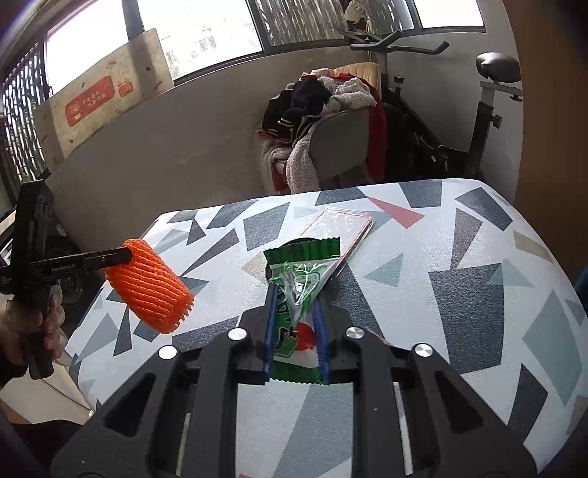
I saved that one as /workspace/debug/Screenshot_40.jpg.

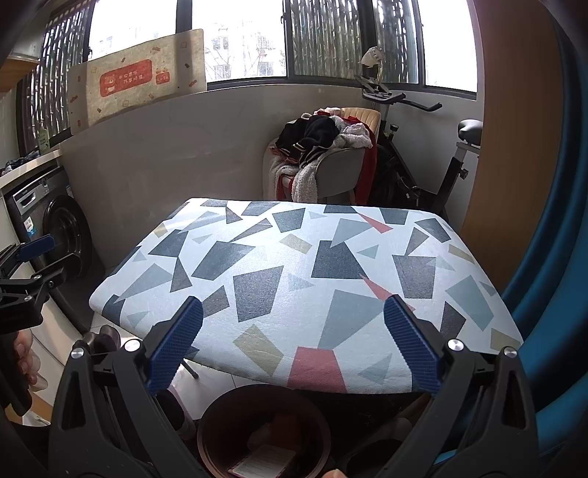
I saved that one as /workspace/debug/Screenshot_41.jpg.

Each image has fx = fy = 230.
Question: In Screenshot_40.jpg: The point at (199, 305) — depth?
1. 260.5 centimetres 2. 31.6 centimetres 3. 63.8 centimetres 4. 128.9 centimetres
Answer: 2

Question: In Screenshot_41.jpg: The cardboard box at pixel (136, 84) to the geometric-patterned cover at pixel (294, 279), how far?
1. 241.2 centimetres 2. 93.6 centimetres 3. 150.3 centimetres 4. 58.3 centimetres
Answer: 3

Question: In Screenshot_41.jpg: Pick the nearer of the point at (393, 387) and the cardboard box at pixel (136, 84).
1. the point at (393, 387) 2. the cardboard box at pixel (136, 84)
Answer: 1

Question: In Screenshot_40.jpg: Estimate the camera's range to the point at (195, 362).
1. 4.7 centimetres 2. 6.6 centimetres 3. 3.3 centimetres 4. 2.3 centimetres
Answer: 2

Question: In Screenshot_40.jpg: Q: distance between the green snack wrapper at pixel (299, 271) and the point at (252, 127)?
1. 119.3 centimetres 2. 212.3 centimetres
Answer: 1

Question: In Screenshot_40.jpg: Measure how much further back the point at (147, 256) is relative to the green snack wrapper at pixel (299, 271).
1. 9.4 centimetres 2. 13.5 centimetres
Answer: 1

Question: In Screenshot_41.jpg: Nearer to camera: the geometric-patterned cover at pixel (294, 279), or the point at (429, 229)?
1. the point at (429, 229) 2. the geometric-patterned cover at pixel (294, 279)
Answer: 2

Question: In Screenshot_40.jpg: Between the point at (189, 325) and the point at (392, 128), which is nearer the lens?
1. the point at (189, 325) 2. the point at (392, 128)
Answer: 1

